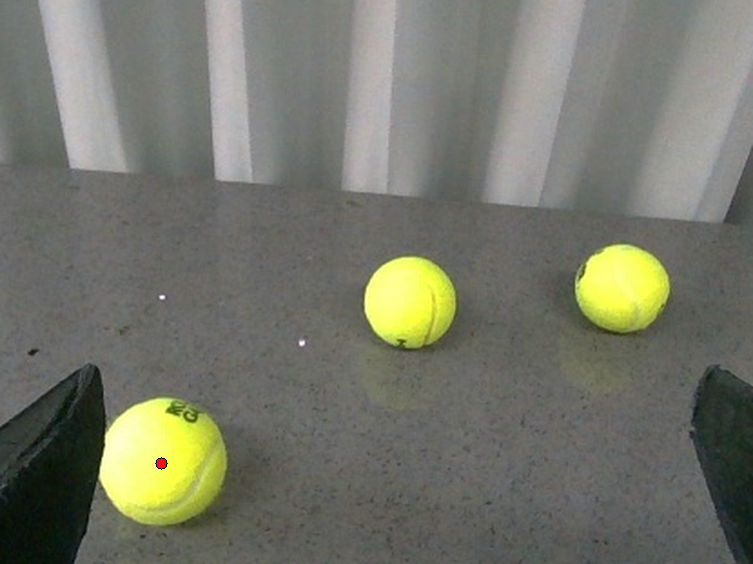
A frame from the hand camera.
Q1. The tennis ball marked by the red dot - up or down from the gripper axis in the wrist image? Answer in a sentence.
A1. Aiming the end effector at the tennis ball marked by the red dot requires, in the camera image, a move down.

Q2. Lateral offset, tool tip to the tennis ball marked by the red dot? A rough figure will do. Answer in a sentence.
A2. In the left-right direction, the tennis ball marked by the red dot is displaced from the claw by 9 centimetres to the left.

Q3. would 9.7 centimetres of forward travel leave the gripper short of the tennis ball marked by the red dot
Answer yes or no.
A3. Yes

